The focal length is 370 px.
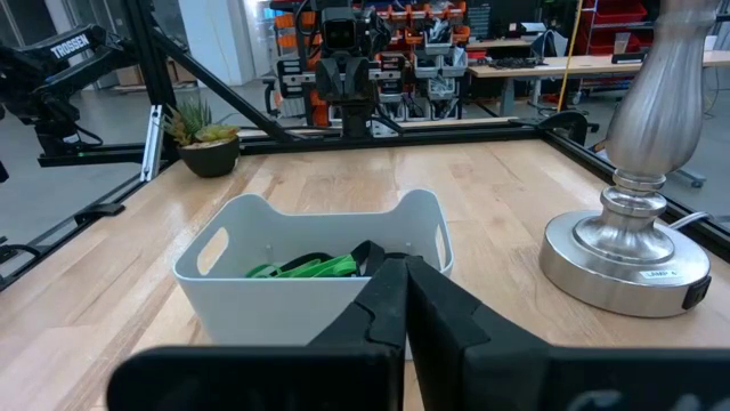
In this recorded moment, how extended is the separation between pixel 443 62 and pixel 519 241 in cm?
186.6

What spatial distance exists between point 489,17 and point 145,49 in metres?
3.61

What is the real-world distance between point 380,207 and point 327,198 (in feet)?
0.27

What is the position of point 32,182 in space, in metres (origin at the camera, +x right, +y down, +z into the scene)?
(-2.779, -0.213, 3.034)

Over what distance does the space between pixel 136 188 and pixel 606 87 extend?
13.410ft

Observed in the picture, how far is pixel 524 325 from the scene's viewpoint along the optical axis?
0.966 feet

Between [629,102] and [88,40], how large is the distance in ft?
2.77

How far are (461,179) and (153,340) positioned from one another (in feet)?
1.44

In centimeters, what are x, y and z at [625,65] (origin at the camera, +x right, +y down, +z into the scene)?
(150.0, -82.4, 211.9)

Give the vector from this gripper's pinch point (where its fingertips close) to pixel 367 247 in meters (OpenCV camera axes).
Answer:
(-0.010, 0.020, 0.251)

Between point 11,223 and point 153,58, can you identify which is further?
point 11,223

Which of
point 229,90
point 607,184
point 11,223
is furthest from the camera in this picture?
point 11,223

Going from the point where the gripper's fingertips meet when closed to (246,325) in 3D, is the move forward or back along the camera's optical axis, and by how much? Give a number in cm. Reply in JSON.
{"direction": "forward", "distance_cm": 14.7}

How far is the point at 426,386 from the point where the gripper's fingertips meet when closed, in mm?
36

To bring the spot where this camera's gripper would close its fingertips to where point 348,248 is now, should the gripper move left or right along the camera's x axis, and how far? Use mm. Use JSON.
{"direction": "left", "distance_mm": 29}

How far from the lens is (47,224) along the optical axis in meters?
2.36

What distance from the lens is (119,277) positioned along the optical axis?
14.98 inches

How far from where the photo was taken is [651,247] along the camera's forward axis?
0.30 meters

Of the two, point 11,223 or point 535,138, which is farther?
point 11,223

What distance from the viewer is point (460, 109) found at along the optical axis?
2247 millimetres

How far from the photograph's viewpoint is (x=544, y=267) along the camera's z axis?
349 millimetres

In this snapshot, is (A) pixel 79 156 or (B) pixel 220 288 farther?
(A) pixel 79 156

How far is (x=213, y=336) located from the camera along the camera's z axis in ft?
0.88

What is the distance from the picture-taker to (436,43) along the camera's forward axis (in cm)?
200.3

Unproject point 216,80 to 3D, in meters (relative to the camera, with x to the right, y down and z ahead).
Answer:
(-0.277, -0.233, 0.674)

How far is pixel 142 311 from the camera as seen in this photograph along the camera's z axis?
0.33 metres

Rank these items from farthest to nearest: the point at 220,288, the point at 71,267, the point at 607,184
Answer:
the point at 607,184
the point at 71,267
the point at 220,288
